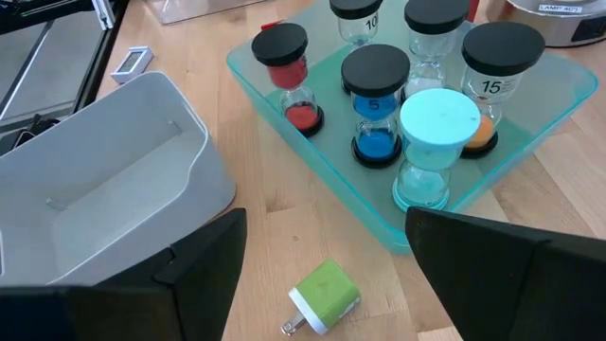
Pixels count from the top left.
Q1. Say the depth of the spot at pixel 407,295.
A1. 22.0cm

Q2. Say the depth of the spot at pixel 436,306.
A2. 21.3cm

Q3. Say the depth of the spot at pixel 235,127.
A3. 34.7cm

Q4. Say the depth of the spot at pixel 136,43.
A4. 49.8cm

Q5. Say the depth of the spot at pixel 393,42.
A5. 36.5cm

Q6. Say the depth of the spot at pixel 217,225.
A6. 8.9cm

Q7. Measure the straight-line distance from the spot at pixel 393,42 to the spot at pixel 436,306.
A7. 29.1cm

